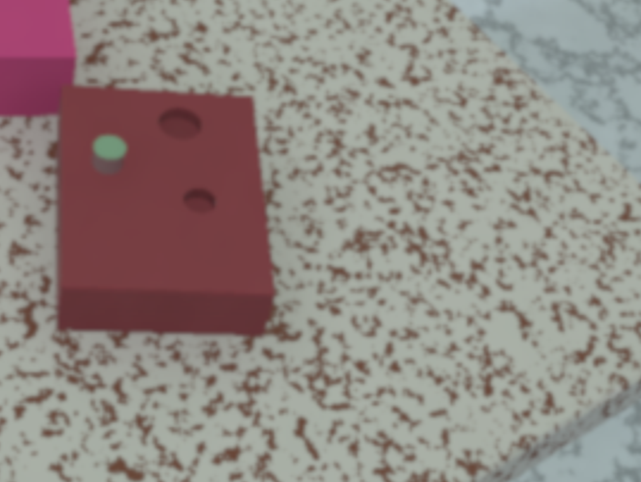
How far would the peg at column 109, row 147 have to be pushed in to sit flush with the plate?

1.0cm.

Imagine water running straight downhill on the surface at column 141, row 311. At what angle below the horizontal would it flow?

90°.

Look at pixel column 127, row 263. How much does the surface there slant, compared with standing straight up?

90°.

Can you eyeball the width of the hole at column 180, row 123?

2.0cm.

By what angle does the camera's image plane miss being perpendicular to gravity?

42°.

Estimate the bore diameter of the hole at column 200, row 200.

1.5cm.

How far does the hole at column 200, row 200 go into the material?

0.6cm.

